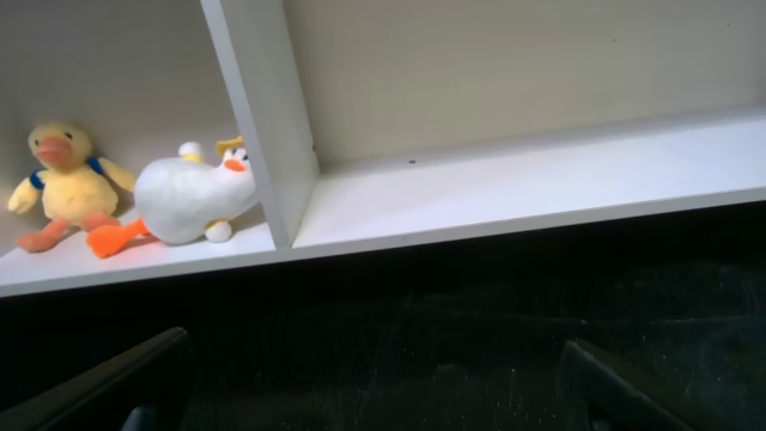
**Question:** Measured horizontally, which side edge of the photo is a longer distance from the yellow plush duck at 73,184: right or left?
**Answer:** Right

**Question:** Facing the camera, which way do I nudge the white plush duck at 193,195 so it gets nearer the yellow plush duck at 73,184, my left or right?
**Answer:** Right

